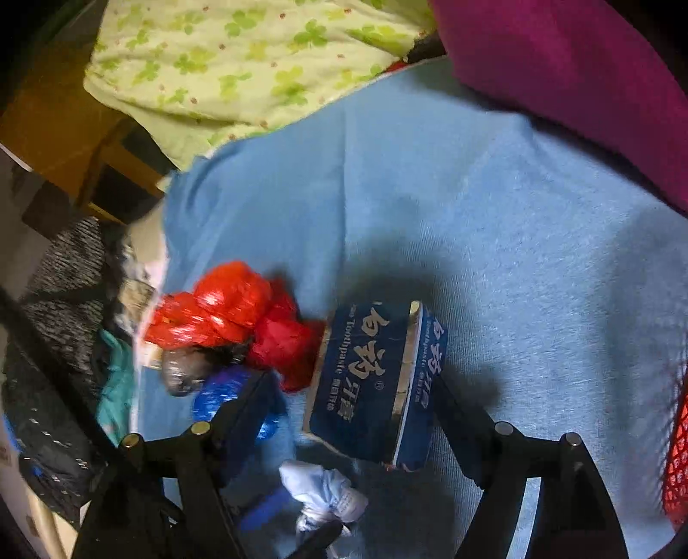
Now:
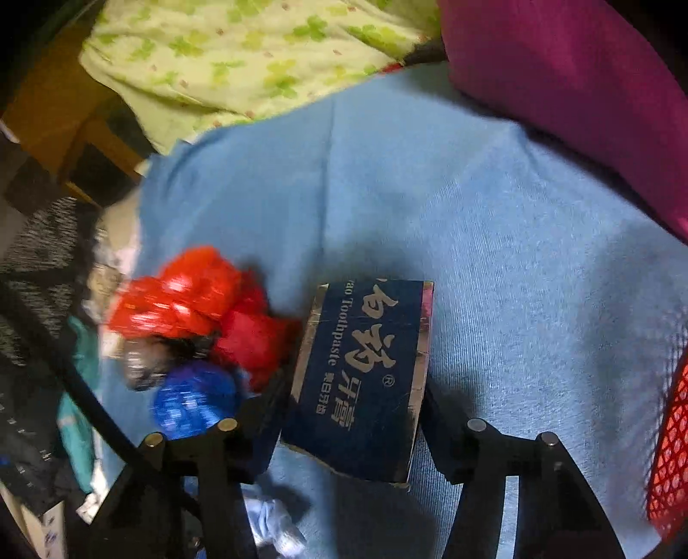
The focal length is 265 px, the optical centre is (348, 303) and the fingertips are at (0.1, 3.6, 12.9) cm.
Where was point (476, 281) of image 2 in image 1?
[489, 277]
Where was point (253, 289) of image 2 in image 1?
[282, 297]
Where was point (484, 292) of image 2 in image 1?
[497, 288]
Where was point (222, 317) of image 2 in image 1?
[255, 325]
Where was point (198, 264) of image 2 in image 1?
[229, 279]
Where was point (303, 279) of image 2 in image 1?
[328, 284]
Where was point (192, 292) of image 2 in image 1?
[224, 305]
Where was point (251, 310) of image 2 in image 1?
[282, 317]
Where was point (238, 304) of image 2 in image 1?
[269, 312]
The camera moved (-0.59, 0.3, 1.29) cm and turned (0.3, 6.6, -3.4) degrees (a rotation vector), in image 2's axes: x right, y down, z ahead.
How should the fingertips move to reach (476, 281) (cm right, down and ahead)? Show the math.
Same point in image 1: (489, 277)
Lens distortion: too large to triangulate
Depth by eye ≈ 14.9 cm
Right of the camera ≈ 7.9 cm
Down from the camera ≈ -1.4 cm
Offset = (right, down, depth) - fingertips = (7.9, -1.4, 14.9) - (0.1, 3.6, 12.9) = (7.8, -5.0, 2.0) cm
Between the fingers? no
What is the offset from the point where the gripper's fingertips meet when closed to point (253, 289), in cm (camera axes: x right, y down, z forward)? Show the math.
Same point in image 1: (282, 297)
Lens distortion: small
With the camera's turn undone = (282, 297) rotated by (-0.3, -6.6, 3.4) degrees = (249, 293)
Parallax in x = 249 - 253 = -4 px, too small to triangulate
Depth by eye ≈ 19.4 cm
Right of the camera ≈ -7.3 cm
Down from the camera ≈ -1.1 cm
Offset = (right, down, depth) - fingertips = (-7.3, -1.1, 19.4) - (0.1, 3.6, 12.9) = (-7.4, -4.7, 6.5) cm
Between the fingers? no
